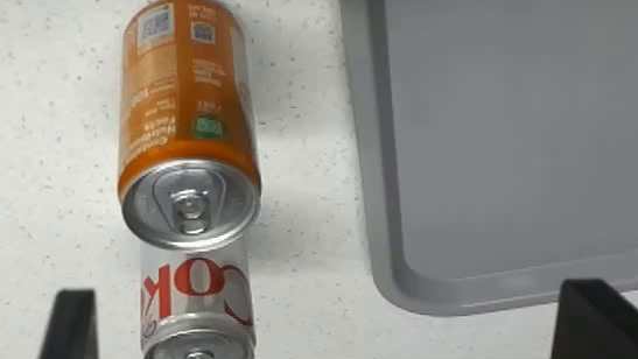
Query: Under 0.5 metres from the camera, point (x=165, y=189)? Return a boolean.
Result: True
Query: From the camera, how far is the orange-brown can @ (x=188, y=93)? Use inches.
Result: It's roughly 13 inches from the lens.
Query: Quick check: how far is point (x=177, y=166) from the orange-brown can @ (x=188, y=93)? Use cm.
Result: About 3 centimetres apart.
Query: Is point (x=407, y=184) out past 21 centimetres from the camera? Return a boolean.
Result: True
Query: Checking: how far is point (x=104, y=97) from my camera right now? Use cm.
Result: It's about 41 centimetres away.
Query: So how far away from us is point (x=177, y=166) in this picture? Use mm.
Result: Looks like 312 millimetres.
